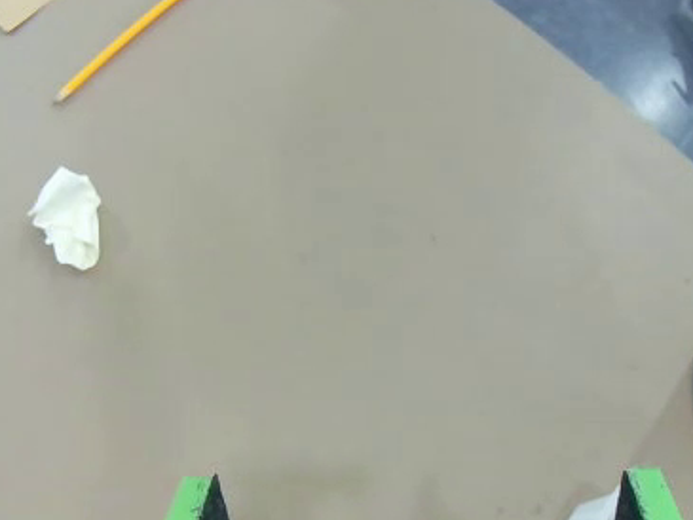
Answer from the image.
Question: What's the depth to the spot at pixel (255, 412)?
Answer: 0.419 m

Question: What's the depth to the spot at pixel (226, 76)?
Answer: 0.500 m

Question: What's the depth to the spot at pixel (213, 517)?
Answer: 0.127 m

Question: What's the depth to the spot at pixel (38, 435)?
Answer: 0.402 m

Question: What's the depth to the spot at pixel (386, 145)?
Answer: 0.490 m

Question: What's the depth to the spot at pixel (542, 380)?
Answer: 0.439 m

